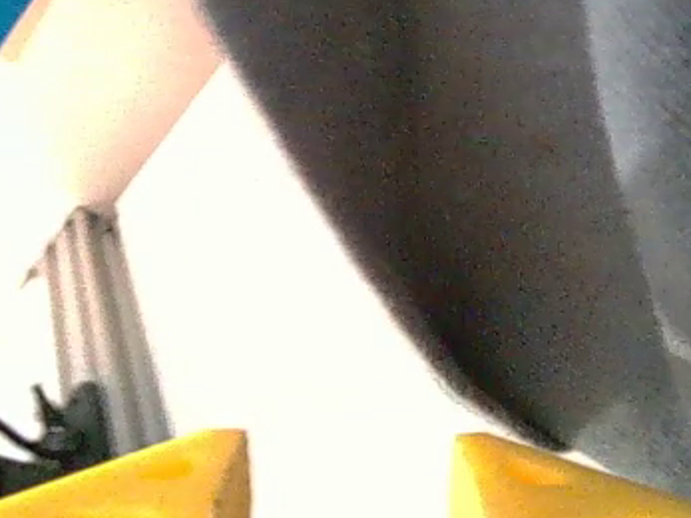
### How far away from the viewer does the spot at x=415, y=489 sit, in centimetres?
I'd estimate 29.8 centimeters.

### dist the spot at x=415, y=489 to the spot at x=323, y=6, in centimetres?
Approximately 25.3 centimeters.

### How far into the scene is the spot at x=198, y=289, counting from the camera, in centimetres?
I'd say 47.2 centimeters.

